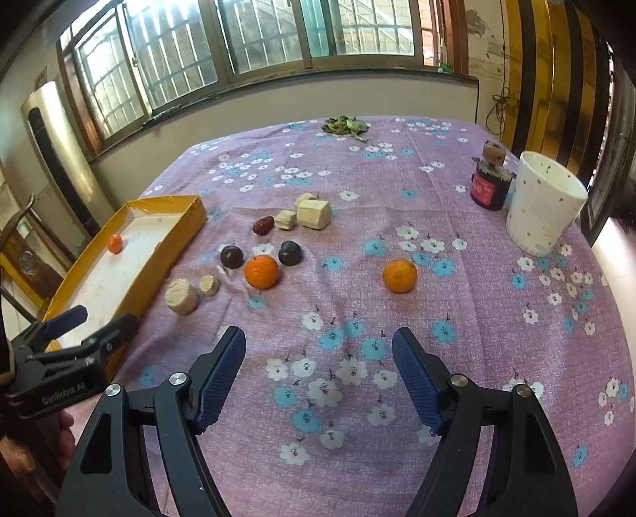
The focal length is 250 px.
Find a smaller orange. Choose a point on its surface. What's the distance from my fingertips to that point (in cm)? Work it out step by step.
Where the fingertips would meet: pixel (318, 332), depth ≈ 12.9 cm
Smaller orange: pixel (400, 273), depth ≈ 20.5 cm
Forward = object depth - fingertip depth = 20.5 - 12.9 = 7.6 cm
Right of the fingertips ≈ 7.3 cm
Down from the fingertips ≈ -2.9 cm
Distance = √(forward² + right² + down²) = √(7.6² + 7.3² + (-2.9)²) = 10.9 cm
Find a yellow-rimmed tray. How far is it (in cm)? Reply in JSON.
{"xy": [155, 228], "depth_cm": 36.4}
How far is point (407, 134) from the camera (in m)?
0.468
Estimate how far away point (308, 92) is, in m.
1.020
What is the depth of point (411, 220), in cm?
28.1
